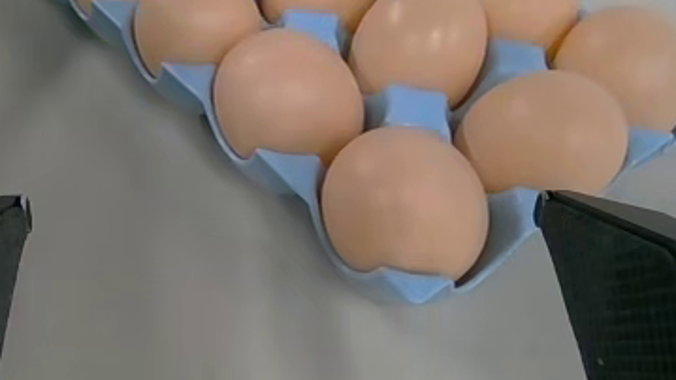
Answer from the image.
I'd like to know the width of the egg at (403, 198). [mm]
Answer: 42 millimeters.
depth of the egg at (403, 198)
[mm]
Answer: 186 millimeters.
